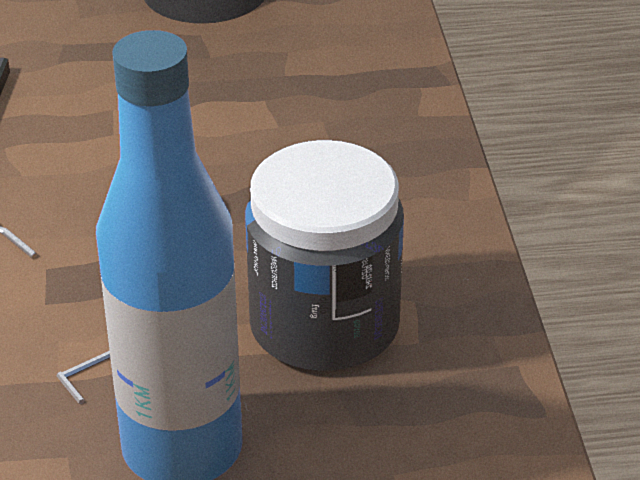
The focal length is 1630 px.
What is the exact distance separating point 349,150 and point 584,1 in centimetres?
159.0

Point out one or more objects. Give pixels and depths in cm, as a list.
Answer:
- bottle (168, 277): 69.9 cm

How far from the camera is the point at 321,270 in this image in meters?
0.79

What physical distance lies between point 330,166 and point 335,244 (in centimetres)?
5.0

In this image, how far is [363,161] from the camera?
0.82 m

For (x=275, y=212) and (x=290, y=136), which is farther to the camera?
(x=290, y=136)

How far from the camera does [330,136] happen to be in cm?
100.2

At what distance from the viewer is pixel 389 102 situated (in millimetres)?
1029

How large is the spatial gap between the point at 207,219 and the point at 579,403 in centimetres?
110.1

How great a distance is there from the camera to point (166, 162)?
26.68 inches

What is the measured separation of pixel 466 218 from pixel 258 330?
16.1 centimetres

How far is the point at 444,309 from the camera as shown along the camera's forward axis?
88.2 cm

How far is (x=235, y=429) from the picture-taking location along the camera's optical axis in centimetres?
78.6

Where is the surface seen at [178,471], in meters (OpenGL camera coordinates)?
(-0.068, -0.110, -0.778)

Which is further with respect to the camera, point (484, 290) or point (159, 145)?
point (484, 290)

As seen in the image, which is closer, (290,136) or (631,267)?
(290,136)

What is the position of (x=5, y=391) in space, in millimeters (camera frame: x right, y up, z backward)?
(-161, -78, -835)

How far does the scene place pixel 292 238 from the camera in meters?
0.79
